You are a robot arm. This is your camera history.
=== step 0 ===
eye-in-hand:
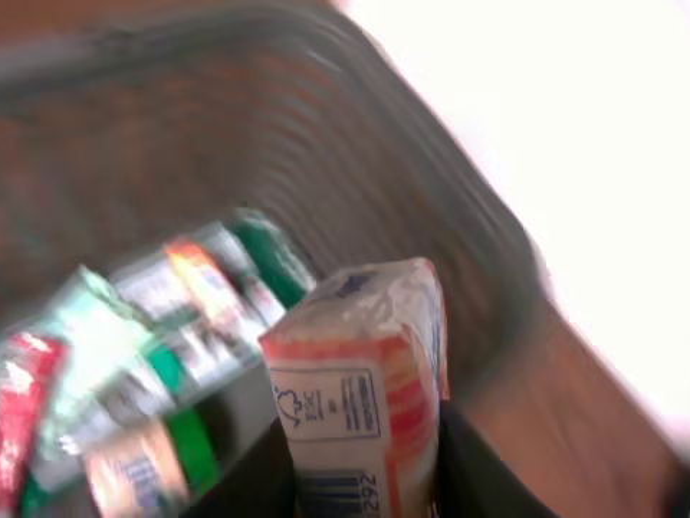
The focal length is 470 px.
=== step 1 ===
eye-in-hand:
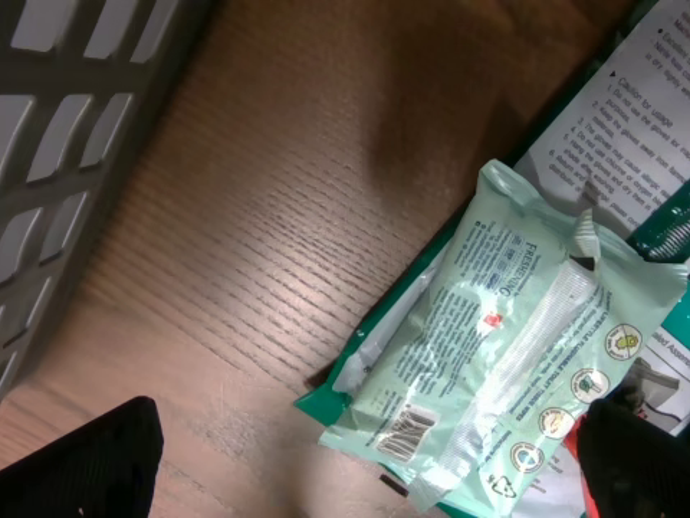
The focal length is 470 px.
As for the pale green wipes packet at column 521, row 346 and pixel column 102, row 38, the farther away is the pale green wipes packet at column 521, row 346.
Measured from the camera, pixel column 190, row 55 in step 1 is 19.0 cm away.
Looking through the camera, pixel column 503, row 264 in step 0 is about 31.5 cm away.
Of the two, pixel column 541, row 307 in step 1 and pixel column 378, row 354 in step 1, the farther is pixel column 378, row 354 in step 1.
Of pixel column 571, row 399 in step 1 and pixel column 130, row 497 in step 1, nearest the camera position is pixel column 130, row 497 in step 1.
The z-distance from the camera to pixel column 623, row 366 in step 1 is 15.4 cm.
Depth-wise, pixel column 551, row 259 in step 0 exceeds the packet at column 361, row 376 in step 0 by 53.4 cm.
